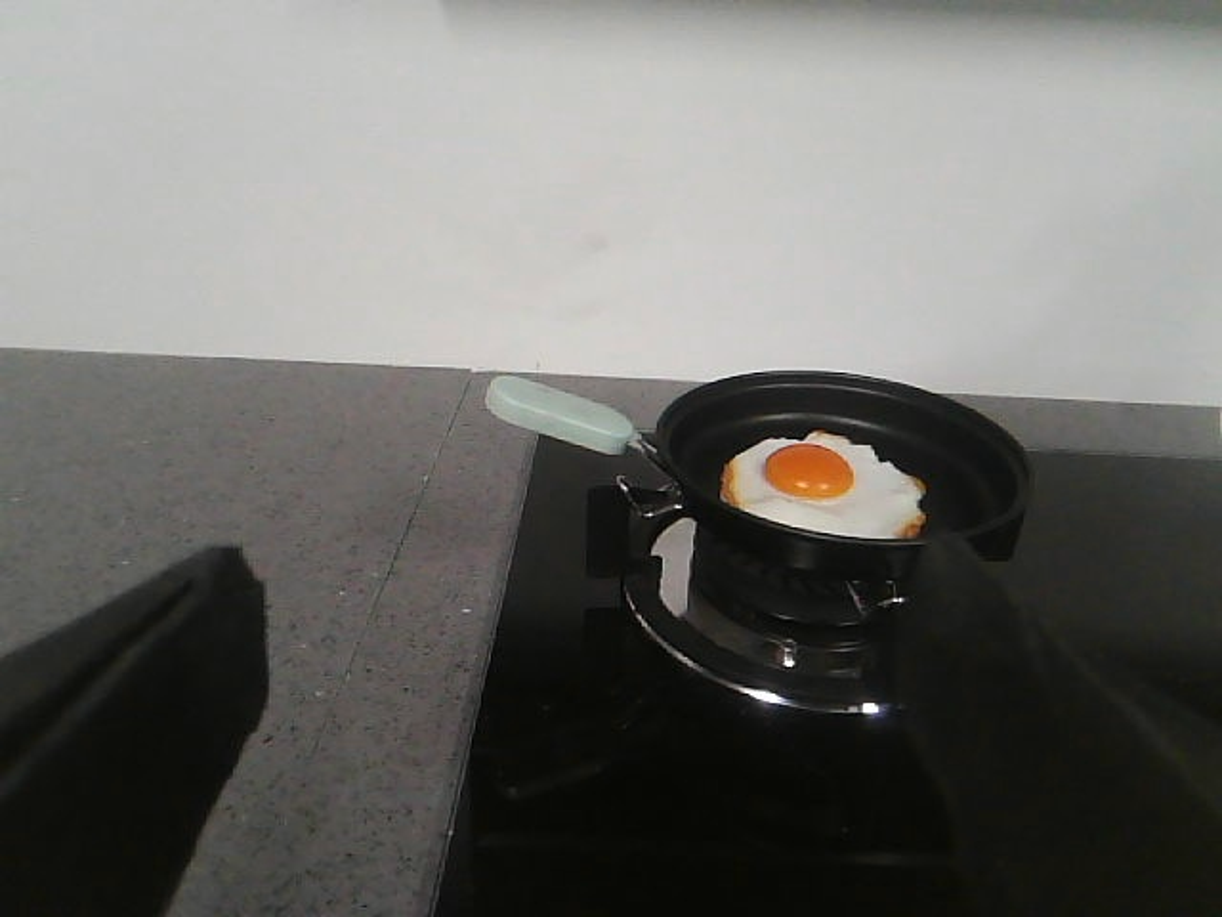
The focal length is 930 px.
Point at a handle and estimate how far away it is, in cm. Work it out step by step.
Position in the image: (560, 411)
Edge pixels: (488, 391), (636, 440)
Size in the image = √((636 − 488)² + (440 − 391)²) = 156 px
Actual size ≈ 6.7 cm
Distance = focal length × actual size / size in the image = 930 × 6.7 / 156 = 39.9 cm
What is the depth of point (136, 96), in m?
0.624
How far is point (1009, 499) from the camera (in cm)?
40.2
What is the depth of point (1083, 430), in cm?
66.9
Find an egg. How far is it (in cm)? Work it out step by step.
Position in the image: (825, 486)
Edge pixels: (724, 469), (923, 494)
Size in the image = √((923 − 724)² + (494 − 469)²) = 201 px
Actual size ≈ 8.8 cm
Distance = focal length × actual size / size in the image = 930 × 8.8 / 201 = 40.7 cm
